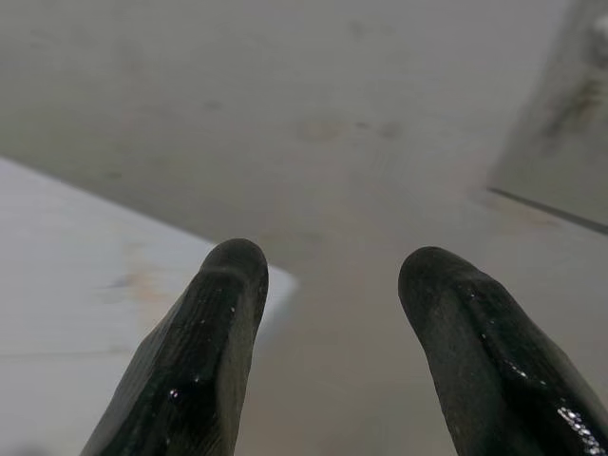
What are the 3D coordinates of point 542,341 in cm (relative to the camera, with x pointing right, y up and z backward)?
(3.8, -1.9, -6.3)

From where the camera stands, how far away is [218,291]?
70 mm

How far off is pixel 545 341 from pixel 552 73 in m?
0.483

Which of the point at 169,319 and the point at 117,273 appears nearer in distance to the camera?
the point at 169,319

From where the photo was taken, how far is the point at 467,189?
50.5 cm

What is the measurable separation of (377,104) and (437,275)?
0.454 meters

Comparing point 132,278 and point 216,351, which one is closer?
point 216,351

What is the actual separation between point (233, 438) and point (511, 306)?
56 mm

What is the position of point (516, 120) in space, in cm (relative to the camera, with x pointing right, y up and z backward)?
(24.9, 12.9, -46.3)

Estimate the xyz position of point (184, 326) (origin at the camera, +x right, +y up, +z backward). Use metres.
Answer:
(-0.020, -0.016, -0.063)

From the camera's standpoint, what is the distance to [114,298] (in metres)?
0.322

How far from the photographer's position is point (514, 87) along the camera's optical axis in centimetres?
45.3

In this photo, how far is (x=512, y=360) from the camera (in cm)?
6.0

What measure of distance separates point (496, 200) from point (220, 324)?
50.8cm

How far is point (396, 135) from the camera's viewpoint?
50.8 centimetres

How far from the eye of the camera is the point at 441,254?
0.311 ft

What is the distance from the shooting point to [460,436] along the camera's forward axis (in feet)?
0.246

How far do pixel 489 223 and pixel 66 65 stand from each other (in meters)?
0.925

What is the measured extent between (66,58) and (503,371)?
1056mm

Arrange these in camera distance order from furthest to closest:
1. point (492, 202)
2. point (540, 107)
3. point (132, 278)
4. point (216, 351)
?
point (492, 202) > point (540, 107) > point (132, 278) > point (216, 351)

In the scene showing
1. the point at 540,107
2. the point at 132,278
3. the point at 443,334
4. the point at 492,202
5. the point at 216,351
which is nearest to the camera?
the point at 216,351

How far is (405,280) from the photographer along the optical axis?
0.101 meters

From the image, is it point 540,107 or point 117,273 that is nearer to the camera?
point 117,273
